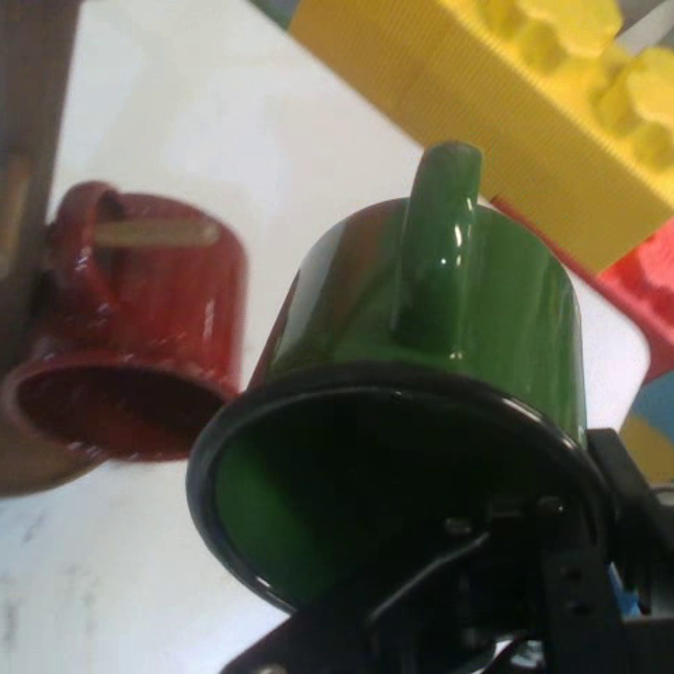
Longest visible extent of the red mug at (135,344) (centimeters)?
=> Around 12.1 centimeters.
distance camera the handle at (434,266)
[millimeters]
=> Around 143 millimeters.
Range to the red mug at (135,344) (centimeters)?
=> Around 32.3 centimeters.
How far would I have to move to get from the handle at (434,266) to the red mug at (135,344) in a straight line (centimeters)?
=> Around 21.2 centimeters.
